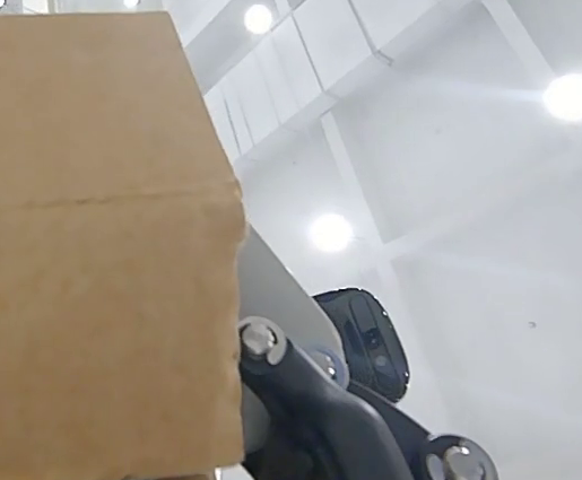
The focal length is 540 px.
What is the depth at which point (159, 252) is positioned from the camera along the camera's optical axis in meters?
0.07

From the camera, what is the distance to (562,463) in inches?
153.26

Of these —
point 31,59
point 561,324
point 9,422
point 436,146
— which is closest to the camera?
point 9,422

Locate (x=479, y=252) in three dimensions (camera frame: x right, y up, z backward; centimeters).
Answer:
(136.6, -8.3, -425.5)

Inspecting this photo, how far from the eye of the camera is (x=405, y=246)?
15.092 feet

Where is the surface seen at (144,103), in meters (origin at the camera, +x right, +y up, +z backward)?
(-0.025, 0.024, -0.091)

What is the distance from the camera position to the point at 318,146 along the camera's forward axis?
17.755ft

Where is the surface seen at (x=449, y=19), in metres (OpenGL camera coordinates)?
(1.315, 1.833, -4.625)

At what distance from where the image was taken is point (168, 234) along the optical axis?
0.217ft

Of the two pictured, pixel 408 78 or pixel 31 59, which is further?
pixel 408 78

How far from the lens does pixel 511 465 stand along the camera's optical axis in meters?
4.05

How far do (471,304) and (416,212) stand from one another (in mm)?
818

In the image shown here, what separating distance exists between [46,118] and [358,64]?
5.25 meters

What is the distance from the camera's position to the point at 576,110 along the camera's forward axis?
13.030 ft

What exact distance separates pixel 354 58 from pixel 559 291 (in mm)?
2607

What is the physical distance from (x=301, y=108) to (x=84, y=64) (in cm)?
544.7

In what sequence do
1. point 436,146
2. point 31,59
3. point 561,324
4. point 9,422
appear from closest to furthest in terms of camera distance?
point 9,422 → point 31,59 → point 561,324 → point 436,146

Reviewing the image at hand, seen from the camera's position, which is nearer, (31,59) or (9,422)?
(9,422)

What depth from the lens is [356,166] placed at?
16.366 feet

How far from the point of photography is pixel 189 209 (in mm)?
69

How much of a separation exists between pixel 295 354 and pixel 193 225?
0.110ft

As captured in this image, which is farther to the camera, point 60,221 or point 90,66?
point 90,66

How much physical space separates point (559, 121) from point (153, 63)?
442.0 cm
